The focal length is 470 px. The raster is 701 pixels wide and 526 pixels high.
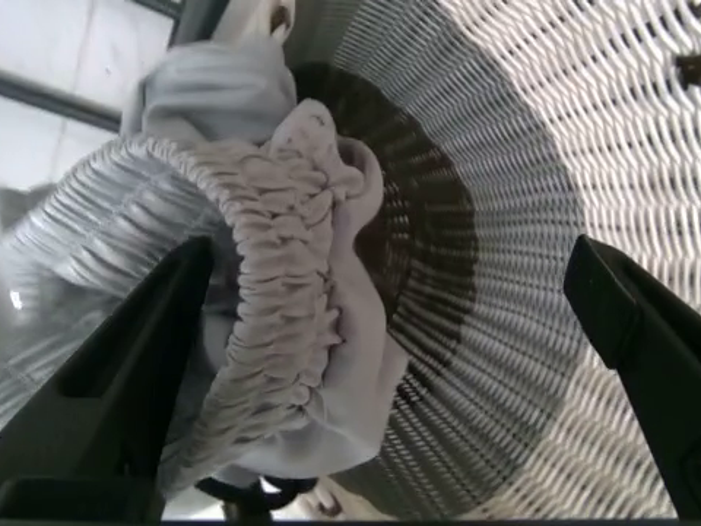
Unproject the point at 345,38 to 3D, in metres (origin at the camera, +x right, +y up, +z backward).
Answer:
(-0.005, 0.195, -0.412)

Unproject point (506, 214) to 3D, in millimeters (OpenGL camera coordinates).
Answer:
(160, 51, -491)

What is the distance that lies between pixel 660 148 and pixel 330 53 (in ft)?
0.925

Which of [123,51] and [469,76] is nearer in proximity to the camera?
[469,76]

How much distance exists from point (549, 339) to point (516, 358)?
45mm

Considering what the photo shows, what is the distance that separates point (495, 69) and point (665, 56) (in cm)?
12.2

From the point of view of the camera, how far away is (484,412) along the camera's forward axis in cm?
50.2

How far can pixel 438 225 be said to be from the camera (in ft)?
1.932

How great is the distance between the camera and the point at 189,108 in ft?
0.517

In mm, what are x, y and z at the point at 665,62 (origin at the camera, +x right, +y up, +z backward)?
(182, 117, -272)

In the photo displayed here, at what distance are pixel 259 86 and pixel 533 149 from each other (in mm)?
313

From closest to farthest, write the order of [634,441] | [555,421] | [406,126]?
[634,441] → [555,421] → [406,126]

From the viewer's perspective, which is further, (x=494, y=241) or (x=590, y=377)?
(x=494, y=241)

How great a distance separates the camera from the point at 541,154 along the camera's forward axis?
1.325 feet

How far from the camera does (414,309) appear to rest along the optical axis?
2.118 ft

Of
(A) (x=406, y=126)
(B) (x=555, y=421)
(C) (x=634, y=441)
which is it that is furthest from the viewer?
(A) (x=406, y=126)

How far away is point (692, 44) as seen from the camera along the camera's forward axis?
256mm

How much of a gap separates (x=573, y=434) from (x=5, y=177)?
0.627m

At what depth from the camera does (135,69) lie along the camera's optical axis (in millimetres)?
542

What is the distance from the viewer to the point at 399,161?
1.785 feet

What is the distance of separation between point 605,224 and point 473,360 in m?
0.221

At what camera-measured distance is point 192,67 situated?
6.22 inches
